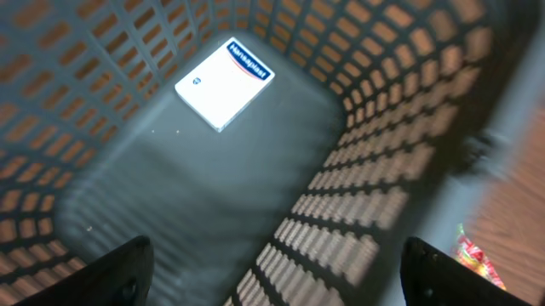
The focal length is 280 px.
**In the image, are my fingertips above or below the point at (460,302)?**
above

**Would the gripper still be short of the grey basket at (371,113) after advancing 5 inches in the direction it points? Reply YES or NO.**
YES

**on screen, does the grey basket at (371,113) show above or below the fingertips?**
above

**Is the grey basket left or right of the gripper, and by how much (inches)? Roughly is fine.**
right 5

